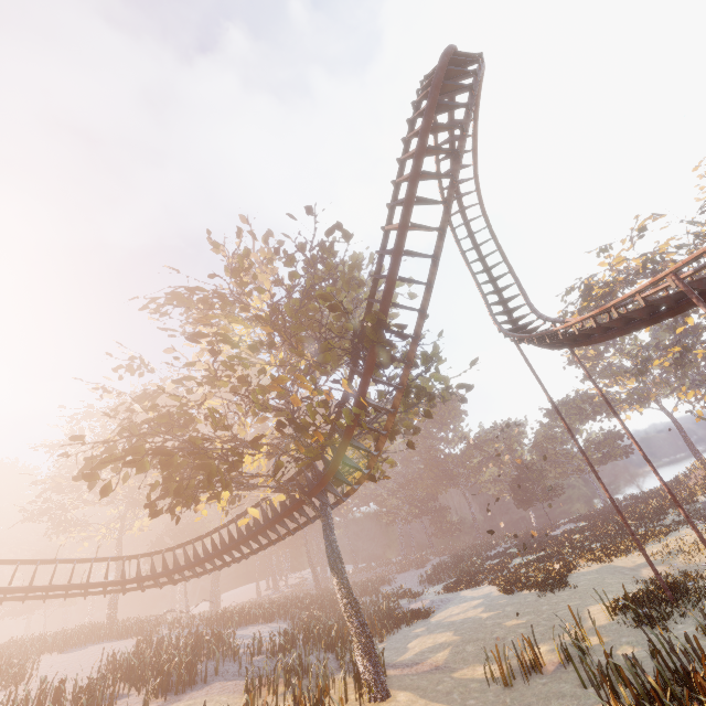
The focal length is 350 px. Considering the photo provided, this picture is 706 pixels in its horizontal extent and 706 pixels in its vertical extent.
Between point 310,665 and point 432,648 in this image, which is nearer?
point 310,665

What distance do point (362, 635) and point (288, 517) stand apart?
224 inches

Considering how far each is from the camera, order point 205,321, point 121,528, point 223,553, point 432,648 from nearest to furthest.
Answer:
1. point 205,321
2. point 432,648
3. point 223,553
4. point 121,528

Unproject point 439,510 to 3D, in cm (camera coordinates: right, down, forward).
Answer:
(1664, 3020, 6781)

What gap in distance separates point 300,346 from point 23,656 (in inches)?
1378

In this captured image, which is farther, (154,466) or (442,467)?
(442,467)

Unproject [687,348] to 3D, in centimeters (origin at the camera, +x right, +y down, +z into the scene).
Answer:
(3423, -51, 3609)

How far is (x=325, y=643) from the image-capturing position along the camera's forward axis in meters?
19.5

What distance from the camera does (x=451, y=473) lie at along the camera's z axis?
194 ft

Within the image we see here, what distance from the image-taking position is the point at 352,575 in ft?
237

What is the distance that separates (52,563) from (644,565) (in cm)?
3434

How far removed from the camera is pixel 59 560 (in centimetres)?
2106

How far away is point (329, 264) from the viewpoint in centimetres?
1302

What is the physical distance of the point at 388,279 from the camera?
38.5 ft

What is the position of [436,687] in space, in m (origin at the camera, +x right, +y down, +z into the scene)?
(2.90, 11.67, 12.30)

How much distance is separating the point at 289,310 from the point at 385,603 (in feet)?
86.4

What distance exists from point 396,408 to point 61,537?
66.9 m

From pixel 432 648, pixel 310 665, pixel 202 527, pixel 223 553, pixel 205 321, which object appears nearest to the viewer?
pixel 205 321

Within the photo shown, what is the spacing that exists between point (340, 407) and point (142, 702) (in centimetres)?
1298

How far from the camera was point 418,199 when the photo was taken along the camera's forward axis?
11.7 meters

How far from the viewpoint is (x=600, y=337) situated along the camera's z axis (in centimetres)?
1339

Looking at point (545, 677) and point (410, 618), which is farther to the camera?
point (410, 618)

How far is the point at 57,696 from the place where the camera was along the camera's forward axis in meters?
13.5
